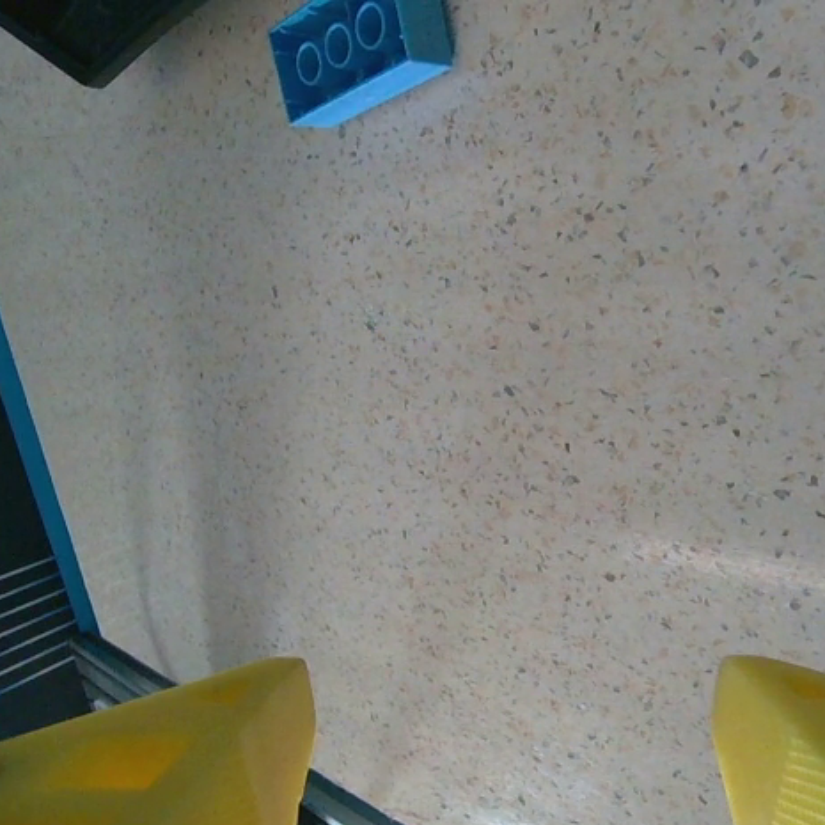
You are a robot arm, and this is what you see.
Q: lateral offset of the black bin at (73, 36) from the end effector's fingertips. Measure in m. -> Left 0.178 m
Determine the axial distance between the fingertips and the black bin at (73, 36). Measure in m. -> 0.255 m
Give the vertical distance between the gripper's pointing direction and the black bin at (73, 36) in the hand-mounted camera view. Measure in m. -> Up 0.093 m
